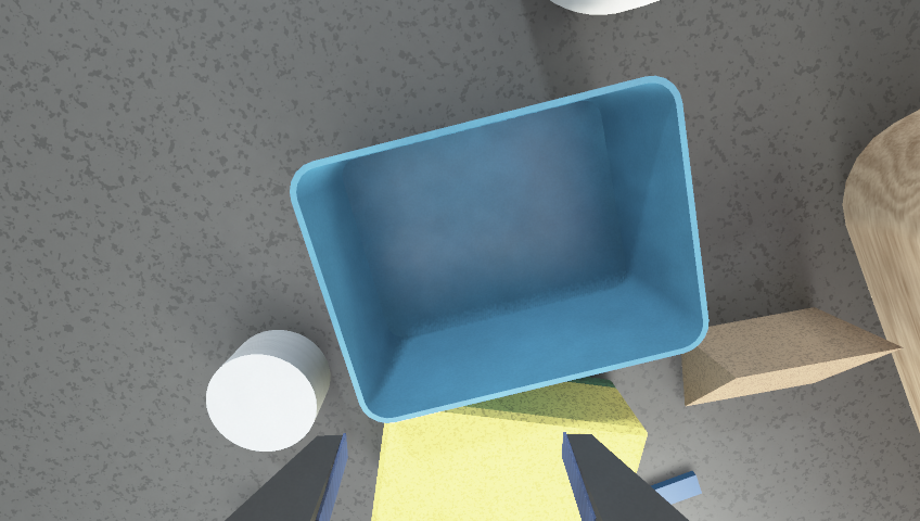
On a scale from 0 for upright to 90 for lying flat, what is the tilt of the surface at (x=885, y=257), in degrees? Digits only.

0

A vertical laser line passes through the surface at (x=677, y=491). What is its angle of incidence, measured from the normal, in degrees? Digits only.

0

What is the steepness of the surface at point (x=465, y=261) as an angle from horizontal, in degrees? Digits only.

0

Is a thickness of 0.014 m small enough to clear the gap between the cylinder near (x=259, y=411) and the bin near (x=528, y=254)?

Yes

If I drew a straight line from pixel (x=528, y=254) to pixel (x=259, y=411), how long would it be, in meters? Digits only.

0.121

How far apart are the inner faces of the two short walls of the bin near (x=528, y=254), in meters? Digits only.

0.102

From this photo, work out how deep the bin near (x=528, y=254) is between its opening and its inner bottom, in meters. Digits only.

0.060

